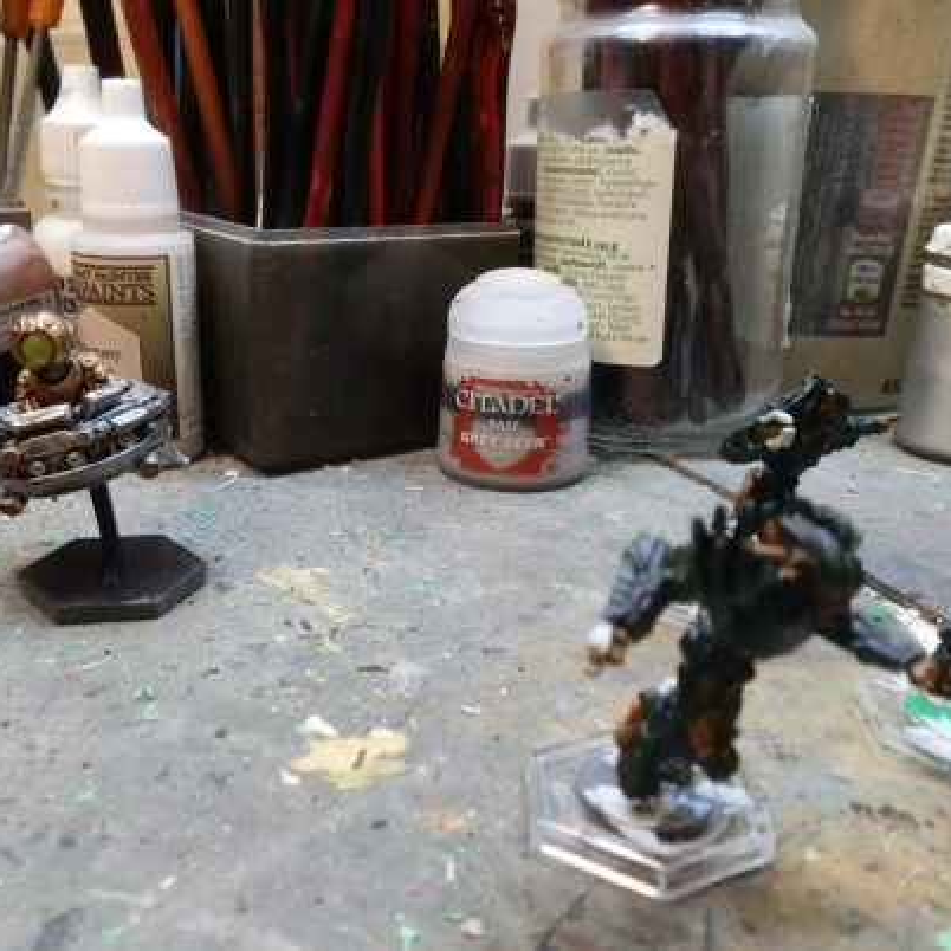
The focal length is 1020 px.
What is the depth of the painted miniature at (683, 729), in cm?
10.4
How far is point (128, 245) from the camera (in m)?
0.203
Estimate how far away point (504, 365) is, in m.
0.199
